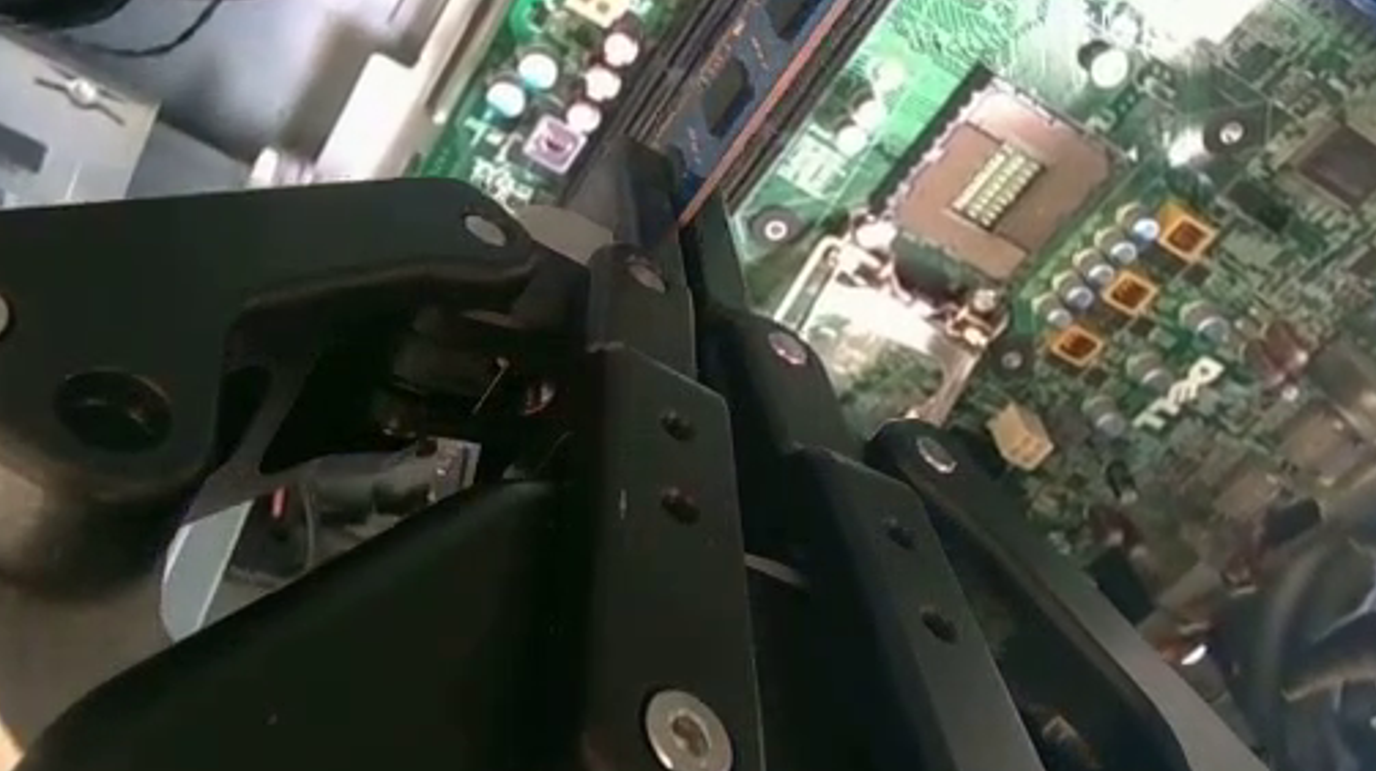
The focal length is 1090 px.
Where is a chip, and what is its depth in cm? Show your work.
Pixel: (1339, 162)
Edge pixels: (1327, 192), (1366, 136)
Size in the image = √((1366 − 1327)² + (192 − 136)²) = 68 px
Actual size ≈ 1.5 cm
Depth = focal length × actual size / size in the image = 1090 × 1.5 / 68 = 24.0 cm
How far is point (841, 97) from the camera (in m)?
0.241
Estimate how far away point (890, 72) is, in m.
0.238
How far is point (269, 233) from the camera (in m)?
0.092
